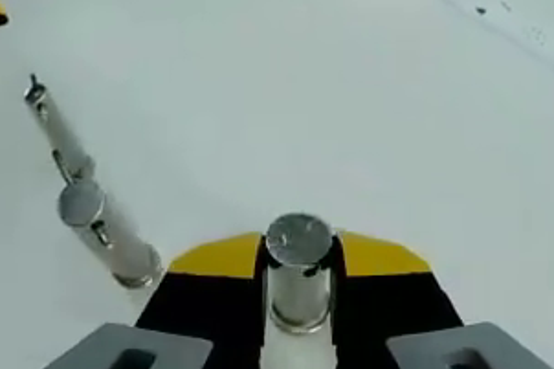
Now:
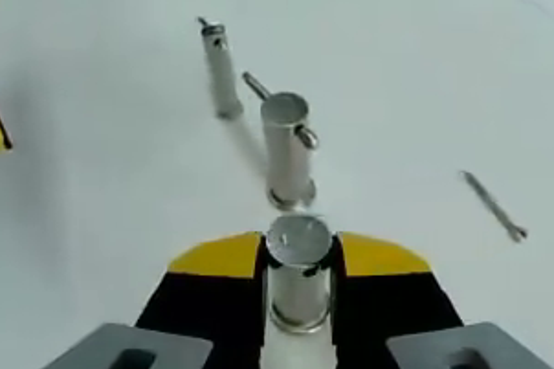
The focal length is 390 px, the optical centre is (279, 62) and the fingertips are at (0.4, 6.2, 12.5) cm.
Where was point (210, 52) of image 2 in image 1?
[36, 116]
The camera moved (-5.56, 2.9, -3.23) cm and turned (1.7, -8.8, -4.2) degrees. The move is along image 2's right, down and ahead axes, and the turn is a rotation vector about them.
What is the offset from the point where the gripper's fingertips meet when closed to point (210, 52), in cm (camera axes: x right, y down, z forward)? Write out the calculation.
In image 1: (36, 116)
Lens distortion: too large to triangulate
Depth by eye ≈ 20.9 cm
Right of the camera = (x - centre x) × depth / focal length = (210 - 279) × 20.9 / 390 = -3.7 cm
Down from the camera = (y - centre y) × depth / focal length = (52 - 62) × 20.9 / 390 = -0.5 cm
Offset = (right, down, depth) - fingertips = (-3.7, -0.5, 20.9) - (0.4, 6.2, 12.5) = (-4.1, -6.7, 8.4) cm
Between the fingers? no
